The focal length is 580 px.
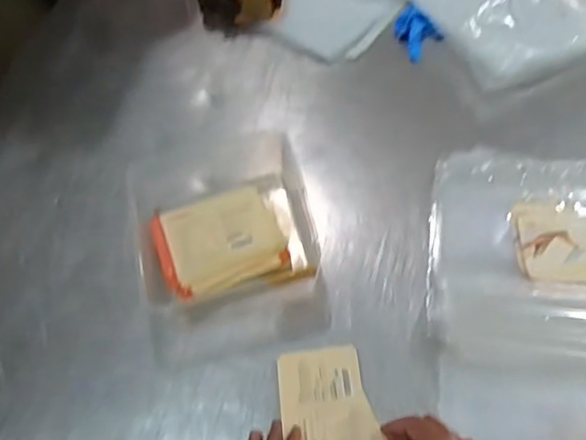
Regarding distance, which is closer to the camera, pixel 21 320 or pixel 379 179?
pixel 21 320

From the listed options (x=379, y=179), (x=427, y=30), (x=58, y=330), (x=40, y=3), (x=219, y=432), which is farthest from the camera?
(x=40, y=3)

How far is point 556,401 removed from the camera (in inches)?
22.44

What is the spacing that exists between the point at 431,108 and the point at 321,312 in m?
0.33

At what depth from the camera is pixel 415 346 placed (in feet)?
2.00

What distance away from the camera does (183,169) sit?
0.72m

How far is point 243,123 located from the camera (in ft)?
2.48

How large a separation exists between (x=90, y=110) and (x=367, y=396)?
0.57m

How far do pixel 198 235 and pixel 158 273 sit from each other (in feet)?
0.20

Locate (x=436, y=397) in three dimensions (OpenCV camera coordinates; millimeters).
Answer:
(146, 179, 585)

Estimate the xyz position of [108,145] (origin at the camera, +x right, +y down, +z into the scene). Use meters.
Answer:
(-0.250, -0.102, 0.800)

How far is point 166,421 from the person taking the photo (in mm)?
603

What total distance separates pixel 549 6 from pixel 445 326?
20.06 inches

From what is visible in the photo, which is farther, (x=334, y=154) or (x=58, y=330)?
(x=334, y=154)

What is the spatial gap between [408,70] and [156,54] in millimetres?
391

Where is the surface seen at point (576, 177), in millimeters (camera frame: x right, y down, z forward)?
(342, -51, 674)

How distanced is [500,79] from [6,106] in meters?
0.69

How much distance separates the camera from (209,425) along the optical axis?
599 millimetres

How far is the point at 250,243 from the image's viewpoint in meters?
0.68

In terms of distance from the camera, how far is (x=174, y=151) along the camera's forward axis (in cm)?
71.3

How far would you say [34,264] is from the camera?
0.68 metres

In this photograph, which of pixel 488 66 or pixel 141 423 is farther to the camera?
pixel 488 66

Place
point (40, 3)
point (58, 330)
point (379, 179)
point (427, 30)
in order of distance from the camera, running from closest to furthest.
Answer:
point (58, 330)
point (379, 179)
point (427, 30)
point (40, 3)
